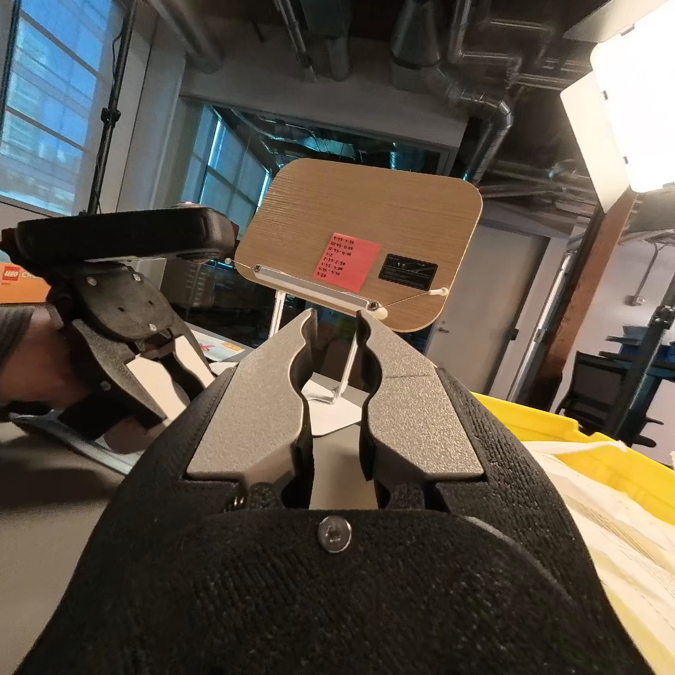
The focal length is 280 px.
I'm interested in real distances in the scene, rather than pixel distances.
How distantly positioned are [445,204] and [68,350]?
0.428 meters

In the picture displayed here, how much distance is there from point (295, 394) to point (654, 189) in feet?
2.590

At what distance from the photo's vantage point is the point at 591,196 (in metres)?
2.644

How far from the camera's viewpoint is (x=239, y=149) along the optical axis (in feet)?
14.988

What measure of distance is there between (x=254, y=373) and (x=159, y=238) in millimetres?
120

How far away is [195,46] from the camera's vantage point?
264.0 centimetres

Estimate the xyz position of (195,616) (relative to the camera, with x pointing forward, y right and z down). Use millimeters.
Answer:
(41, -21, 41)

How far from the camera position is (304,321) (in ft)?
0.398

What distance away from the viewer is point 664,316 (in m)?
0.480

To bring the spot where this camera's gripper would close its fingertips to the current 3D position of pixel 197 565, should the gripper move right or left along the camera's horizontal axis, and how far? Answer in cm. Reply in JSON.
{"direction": "left", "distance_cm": 2.3}

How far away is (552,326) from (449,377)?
9.778 feet

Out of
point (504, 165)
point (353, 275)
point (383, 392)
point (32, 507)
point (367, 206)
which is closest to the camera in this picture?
point (383, 392)

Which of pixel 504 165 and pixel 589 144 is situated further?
pixel 504 165

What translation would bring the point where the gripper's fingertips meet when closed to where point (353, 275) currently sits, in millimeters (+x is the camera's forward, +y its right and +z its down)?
(245, 23, -74)

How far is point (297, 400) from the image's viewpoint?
82 mm

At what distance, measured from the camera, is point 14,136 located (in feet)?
7.424

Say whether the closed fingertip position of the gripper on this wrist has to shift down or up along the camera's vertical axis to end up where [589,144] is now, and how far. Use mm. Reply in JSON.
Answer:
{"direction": "up", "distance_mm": 320}

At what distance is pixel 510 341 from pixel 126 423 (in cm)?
417.3

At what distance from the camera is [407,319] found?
0.360 metres

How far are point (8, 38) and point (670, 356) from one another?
4880 mm

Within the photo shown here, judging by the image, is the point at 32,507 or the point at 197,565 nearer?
the point at 197,565

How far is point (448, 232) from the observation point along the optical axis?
0.379 meters

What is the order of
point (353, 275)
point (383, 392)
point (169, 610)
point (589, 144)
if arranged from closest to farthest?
1. point (169, 610)
2. point (383, 392)
3. point (353, 275)
4. point (589, 144)

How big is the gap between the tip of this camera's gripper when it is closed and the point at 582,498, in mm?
210

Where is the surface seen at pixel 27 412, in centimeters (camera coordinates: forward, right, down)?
(19.0, -20.8, 5.0)

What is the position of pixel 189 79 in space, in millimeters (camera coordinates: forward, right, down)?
(2957, -1543, -2688)

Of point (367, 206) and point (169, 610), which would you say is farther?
point (367, 206)
